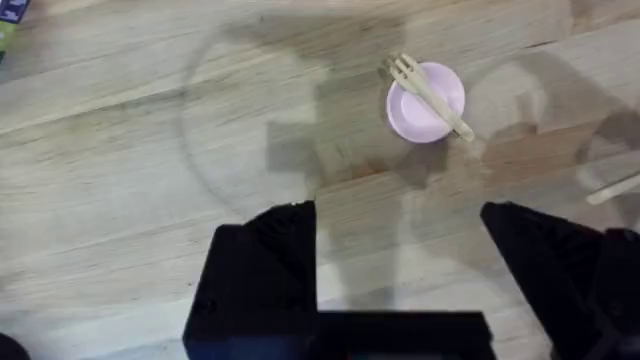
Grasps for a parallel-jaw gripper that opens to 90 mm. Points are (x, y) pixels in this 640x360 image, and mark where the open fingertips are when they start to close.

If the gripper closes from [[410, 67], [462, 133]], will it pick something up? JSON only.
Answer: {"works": false, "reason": "too_narrow"}

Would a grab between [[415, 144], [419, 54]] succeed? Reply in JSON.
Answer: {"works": true}

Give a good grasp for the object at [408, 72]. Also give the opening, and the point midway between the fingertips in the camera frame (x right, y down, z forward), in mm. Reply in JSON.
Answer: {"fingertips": [[419, 146], [434, 57]], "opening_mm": 90, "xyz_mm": [113, -83, 374]}

